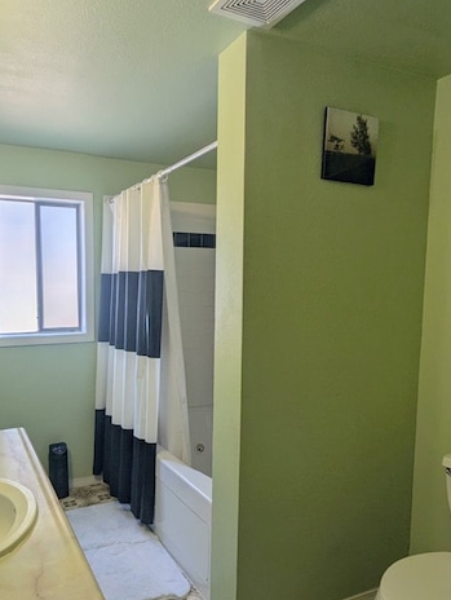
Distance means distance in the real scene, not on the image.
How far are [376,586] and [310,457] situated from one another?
0.81 m

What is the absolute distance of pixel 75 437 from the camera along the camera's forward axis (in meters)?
2.82

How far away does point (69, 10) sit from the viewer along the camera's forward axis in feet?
4.56

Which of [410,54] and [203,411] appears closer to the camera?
[410,54]

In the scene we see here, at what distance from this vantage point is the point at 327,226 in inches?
70.4

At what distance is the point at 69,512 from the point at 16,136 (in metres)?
2.35

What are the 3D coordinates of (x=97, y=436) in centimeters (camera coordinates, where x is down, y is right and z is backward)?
(100, -94, -287)

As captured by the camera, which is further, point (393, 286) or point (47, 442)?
point (47, 442)

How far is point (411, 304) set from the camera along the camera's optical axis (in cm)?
205

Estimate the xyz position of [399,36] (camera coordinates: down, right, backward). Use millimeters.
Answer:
(-941, 604, -1731)

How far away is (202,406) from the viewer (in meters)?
2.86

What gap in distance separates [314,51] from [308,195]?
1.76 ft

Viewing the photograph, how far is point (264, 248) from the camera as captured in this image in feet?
5.31

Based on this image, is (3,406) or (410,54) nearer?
(410,54)

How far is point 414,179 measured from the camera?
2.04 meters

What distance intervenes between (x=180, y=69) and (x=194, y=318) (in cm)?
150

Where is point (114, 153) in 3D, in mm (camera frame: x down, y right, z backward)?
(-982, -782, -2852)

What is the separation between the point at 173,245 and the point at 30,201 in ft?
3.42

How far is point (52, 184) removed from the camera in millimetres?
2729

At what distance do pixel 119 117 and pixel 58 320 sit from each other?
1.42 metres

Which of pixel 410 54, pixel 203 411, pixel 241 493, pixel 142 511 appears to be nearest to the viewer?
pixel 241 493

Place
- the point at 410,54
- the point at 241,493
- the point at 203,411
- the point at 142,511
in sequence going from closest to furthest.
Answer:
the point at 241,493
the point at 410,54
the point at 142,511
the point at 203,411

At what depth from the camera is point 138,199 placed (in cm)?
254
